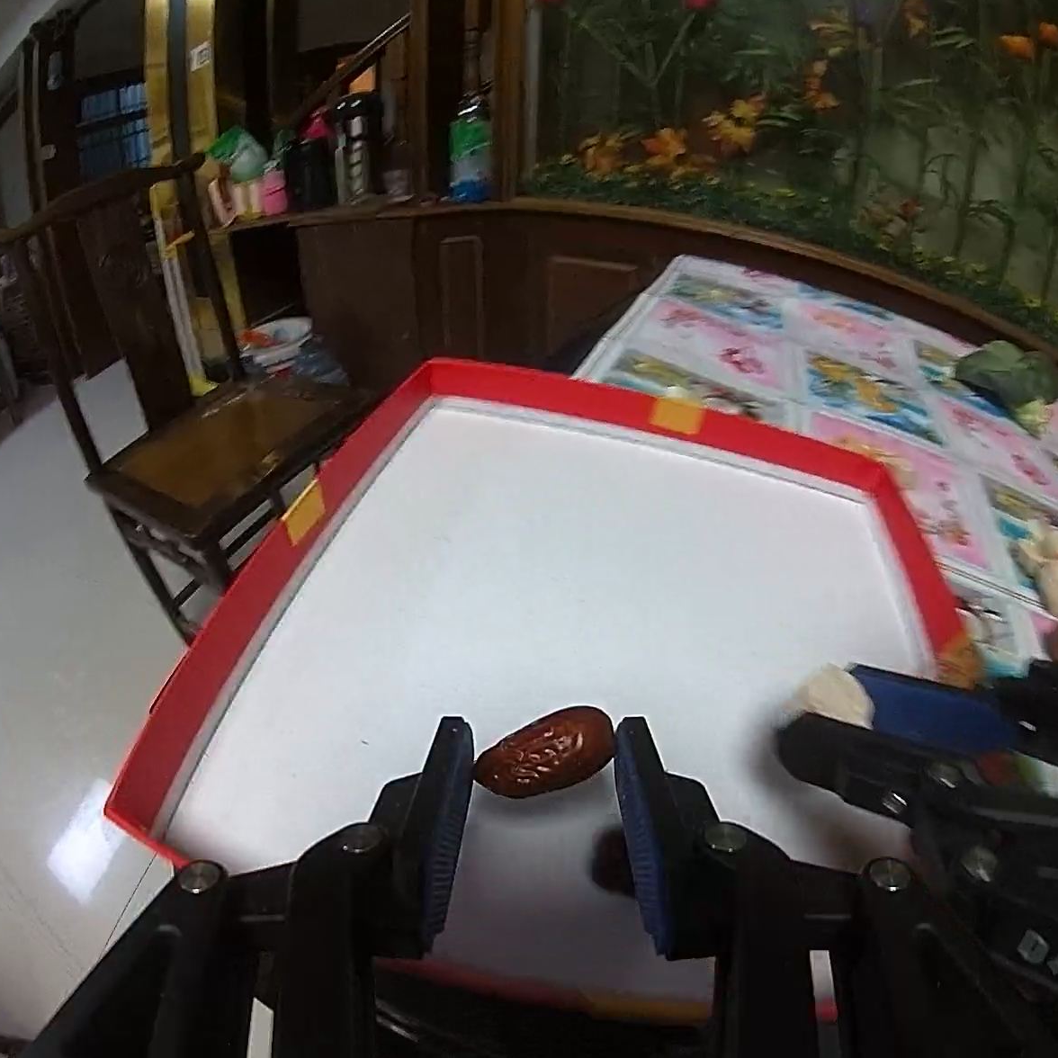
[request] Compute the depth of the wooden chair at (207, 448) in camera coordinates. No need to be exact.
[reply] From the lens, the wooden chair at (207, 448) is about 77 centimeters away.
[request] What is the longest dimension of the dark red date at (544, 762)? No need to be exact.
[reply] Lengthwise, the dark red date at (544, 762) comes in at around 3 centimeters.
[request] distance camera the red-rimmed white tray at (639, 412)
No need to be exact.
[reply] From the look of it, the red-rimmed white tray at (639, 412) is 27 centimeters from the camera.
